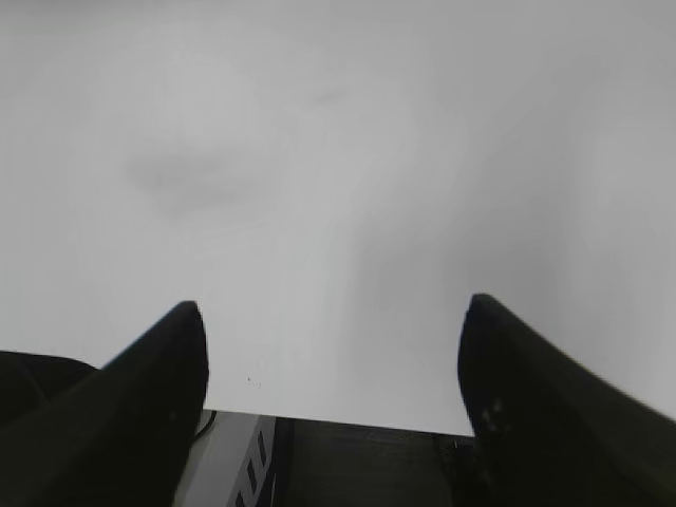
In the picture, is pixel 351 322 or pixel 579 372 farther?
pixel 351 322

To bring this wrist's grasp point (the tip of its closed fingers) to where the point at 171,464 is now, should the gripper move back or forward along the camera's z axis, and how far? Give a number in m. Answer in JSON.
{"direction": "back", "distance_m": 0.023}

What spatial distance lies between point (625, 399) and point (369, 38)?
0.228 meters

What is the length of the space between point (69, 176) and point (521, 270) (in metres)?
0.255

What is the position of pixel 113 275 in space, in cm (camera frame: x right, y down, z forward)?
(-12.9, 2.3, 29.5)

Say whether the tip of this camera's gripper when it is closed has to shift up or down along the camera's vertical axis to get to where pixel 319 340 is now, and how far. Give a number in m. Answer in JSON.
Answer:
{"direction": "down", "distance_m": 0.037}

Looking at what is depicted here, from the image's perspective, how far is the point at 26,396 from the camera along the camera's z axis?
0.311 metres

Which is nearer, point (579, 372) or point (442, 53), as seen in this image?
point (579, 372)

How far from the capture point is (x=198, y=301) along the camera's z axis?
299 millimetres

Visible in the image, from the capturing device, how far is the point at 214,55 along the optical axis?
10.58 inches

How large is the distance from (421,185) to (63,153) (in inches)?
7.64

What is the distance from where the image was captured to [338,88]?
27.3cm

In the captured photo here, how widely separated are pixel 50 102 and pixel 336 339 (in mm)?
201

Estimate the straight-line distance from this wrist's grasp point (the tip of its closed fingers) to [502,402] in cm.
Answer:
4.0

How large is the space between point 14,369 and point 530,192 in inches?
12.36

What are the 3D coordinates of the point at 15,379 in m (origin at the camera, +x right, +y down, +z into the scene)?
(-0.192, 0.086, 0.308)

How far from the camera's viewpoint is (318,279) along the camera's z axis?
296 mm

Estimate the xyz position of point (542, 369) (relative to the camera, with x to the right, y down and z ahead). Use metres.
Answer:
(0.034, 0.022, 0.087)

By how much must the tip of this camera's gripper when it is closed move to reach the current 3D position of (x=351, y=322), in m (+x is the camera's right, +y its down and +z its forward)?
(0.007, 0.026, 0.181)

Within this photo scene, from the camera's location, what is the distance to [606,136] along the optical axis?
279 millimetres

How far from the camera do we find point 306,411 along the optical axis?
314 millimetres

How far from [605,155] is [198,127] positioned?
21.9 cm

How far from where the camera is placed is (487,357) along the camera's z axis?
103 millimetres

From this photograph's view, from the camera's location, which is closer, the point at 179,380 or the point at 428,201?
the point at 179,380

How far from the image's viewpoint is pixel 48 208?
28.7cm
